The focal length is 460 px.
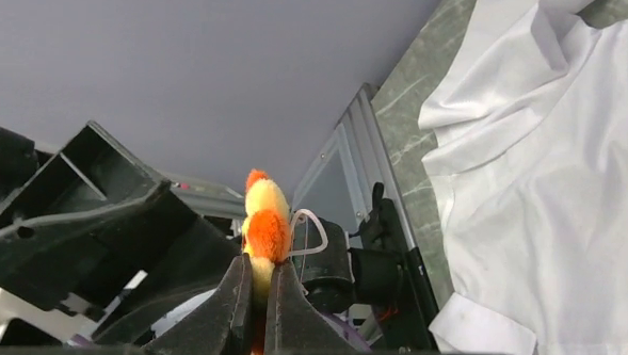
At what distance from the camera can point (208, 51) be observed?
61.7 centimetres

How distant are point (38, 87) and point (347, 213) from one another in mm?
465

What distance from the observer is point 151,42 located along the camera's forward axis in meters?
0.593

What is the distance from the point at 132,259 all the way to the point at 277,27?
0.419 m

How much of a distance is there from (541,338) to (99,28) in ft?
1.886

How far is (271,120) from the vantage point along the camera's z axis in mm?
730

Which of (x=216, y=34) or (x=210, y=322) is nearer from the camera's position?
(x=210, y=322)

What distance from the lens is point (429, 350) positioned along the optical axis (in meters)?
0.458

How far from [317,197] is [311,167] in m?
0.063

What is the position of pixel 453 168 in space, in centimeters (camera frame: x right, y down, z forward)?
(13.9, -0.8, 47.5)

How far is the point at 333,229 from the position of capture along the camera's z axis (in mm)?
478

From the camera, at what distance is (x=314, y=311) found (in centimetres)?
9.3

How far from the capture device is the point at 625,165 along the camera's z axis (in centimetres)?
33.4

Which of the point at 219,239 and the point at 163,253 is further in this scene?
the point at 163,253

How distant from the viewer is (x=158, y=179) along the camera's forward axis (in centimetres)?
19.4

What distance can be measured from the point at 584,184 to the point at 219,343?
1.147ft

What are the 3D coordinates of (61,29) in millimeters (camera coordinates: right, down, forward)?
(-313, -183, 561)

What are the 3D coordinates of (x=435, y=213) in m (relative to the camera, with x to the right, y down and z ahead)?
(0.130, 0.040, 0.508)

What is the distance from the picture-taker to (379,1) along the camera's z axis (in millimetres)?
600

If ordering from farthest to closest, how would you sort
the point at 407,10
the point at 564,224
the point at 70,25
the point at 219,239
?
the point at 407,10 → the point at 70,25 → the point at 564,224 → the point at 219,239

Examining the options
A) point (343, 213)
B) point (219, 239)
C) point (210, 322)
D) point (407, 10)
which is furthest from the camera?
point (343, 213)

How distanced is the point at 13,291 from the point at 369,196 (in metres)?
0.459
